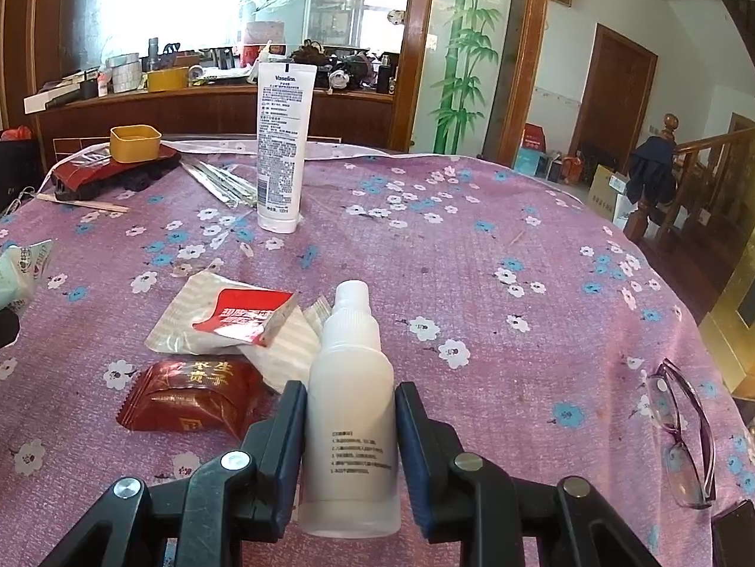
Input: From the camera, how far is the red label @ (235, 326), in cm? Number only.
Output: 19.3
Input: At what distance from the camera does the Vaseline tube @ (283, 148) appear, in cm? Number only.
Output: 29.7
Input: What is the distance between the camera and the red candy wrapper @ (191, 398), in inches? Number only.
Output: 6.2
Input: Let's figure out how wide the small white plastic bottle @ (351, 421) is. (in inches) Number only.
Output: 1.0
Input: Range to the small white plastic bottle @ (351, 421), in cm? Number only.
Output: 10.0
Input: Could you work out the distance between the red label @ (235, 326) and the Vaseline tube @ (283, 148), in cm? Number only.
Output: 18.0
